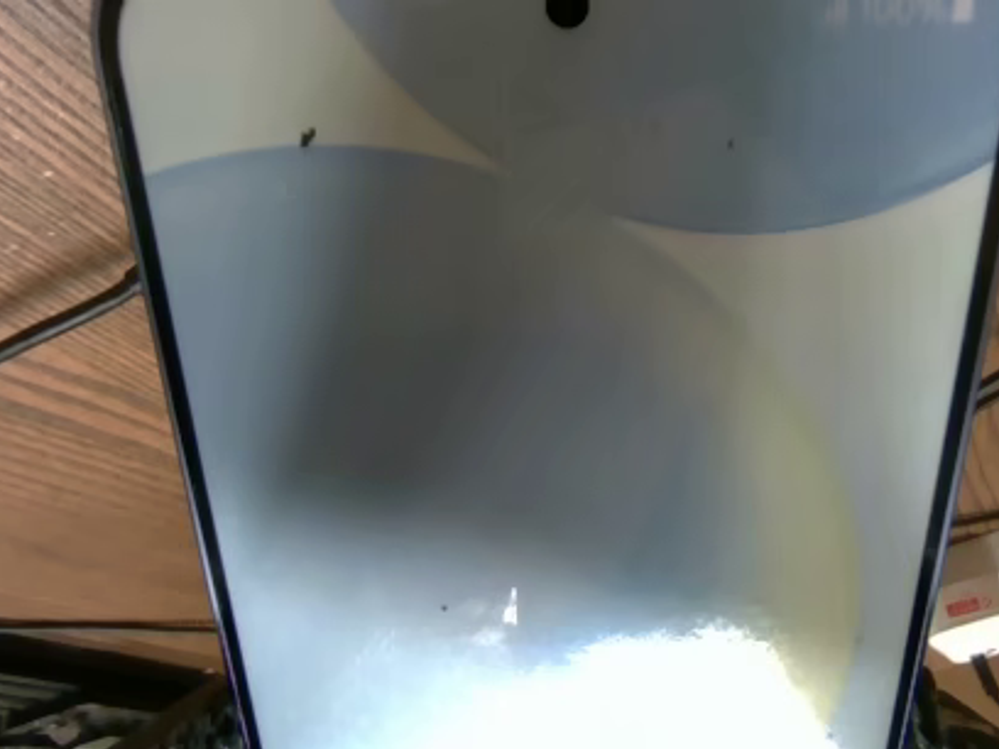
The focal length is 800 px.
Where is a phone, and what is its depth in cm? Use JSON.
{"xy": [571, 243], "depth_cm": 6.6}
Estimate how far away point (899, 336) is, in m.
0.069
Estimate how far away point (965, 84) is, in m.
0.061
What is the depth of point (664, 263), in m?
0.066
